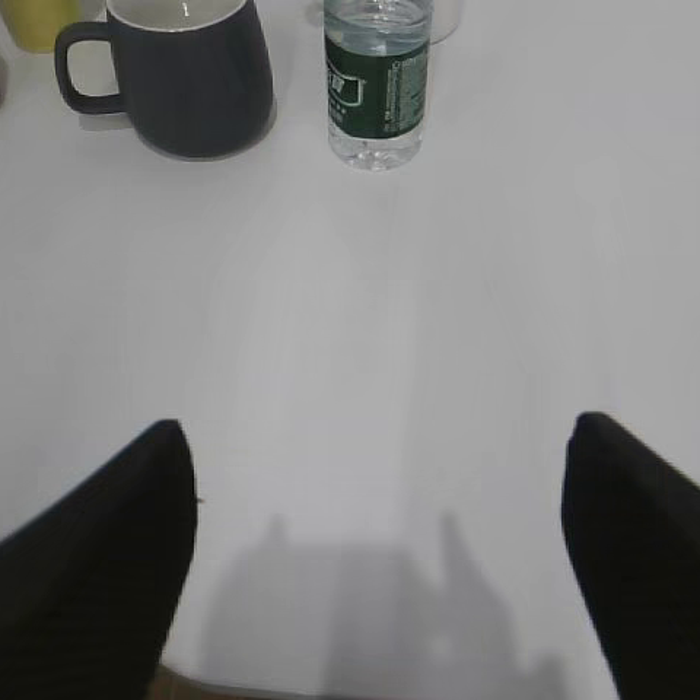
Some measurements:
**In the wrist image, what vertical offset does the dark blue-grey mug have from the end effector's pointing axis in centimetres?**
4.3cm up.

**Which way is the dark blue-grey mug from the fingertips, left or right, and how far in centimetres?**
9.3cm to the left.

**Given the gripper's current pointing direction, how far ahead of the fingertips is the dark blue-grey mug in centimetres?**
Around 29.5cm.

